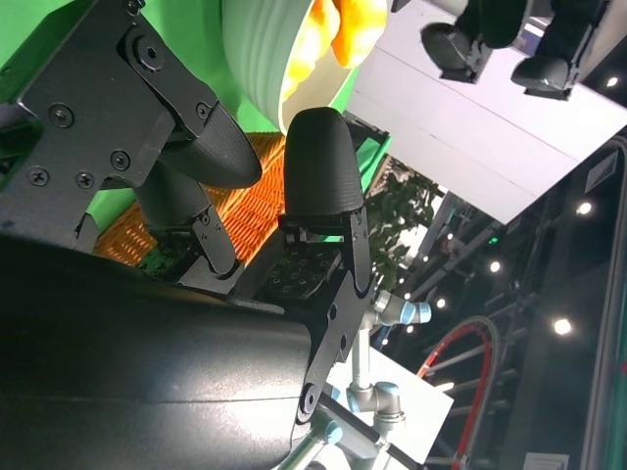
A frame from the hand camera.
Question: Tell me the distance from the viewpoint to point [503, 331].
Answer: 441.8 cm.

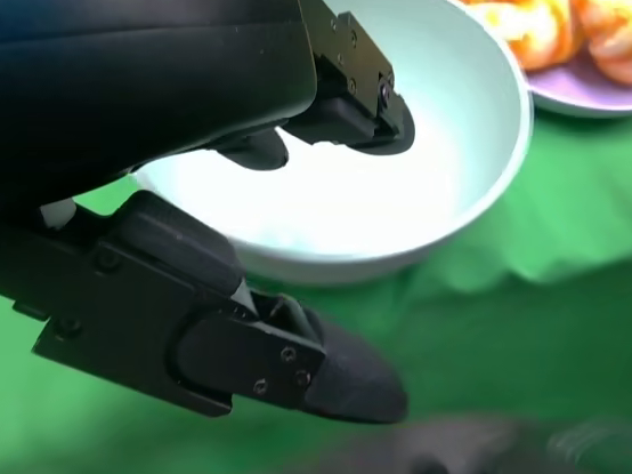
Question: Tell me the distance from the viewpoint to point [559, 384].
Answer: 32.3 cm.

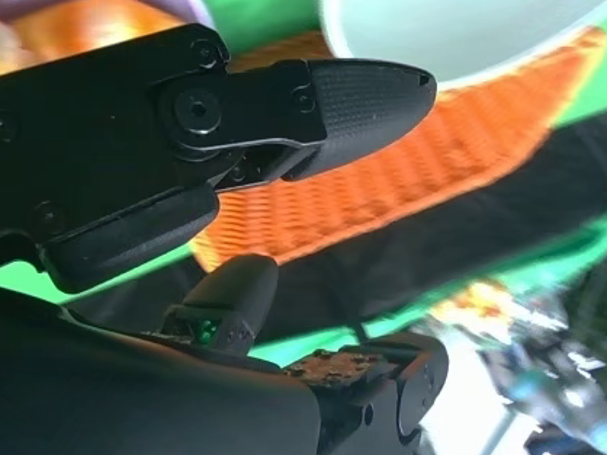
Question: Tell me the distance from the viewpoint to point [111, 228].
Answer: 7.7 cm.

